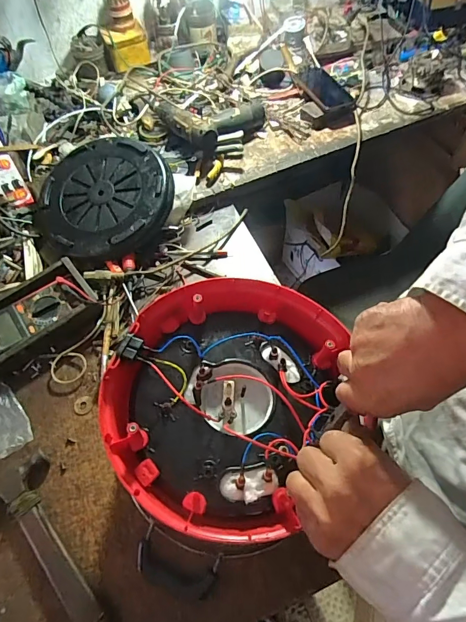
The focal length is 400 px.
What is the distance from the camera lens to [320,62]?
969mm

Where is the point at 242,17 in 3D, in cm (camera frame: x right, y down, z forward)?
(2.3, -72.9, 98.4)

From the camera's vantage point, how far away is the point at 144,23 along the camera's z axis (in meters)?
0.951

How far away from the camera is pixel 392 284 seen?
981mm

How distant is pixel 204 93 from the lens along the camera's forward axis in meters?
0.927

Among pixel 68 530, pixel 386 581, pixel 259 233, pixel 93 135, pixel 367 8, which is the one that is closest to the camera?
pixel 386 581

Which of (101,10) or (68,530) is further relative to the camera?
(101,10)

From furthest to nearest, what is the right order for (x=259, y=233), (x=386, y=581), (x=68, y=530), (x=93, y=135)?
(x=259, y=233) > (x=93, y=135) > (x=68, y=530) > (x=386, y=581)

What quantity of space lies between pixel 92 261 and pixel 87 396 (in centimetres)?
24.2

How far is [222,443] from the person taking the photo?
0.391m

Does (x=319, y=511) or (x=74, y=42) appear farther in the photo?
(x=74, y=42)

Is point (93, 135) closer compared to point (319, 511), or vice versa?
point (319, 511)

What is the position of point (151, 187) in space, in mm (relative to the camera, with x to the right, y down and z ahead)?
(-144, -217, 698)

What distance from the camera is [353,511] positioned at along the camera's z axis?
278 mm

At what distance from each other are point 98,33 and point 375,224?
1.024m

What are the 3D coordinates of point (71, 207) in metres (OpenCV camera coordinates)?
(-0.292, -0.187, 0.714)

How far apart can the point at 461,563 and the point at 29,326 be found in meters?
0.598

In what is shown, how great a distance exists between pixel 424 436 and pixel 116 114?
87.9 cm

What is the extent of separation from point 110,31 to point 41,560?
3.551ft

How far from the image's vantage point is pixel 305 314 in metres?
0.459

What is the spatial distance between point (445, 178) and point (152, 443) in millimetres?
1420

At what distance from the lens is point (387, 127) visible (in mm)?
848

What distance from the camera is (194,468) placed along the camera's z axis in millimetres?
379
